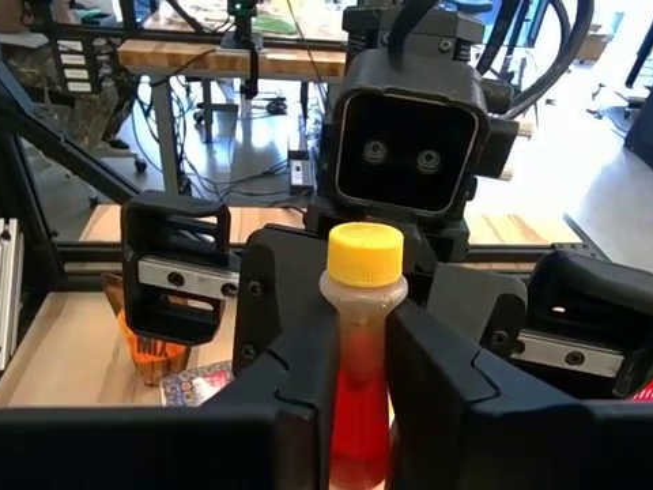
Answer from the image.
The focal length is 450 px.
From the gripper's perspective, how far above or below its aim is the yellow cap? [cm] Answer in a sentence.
Shift 2.1 cm up to line up.
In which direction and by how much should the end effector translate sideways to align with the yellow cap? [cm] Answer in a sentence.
It comes to 0.3 cm to the left.
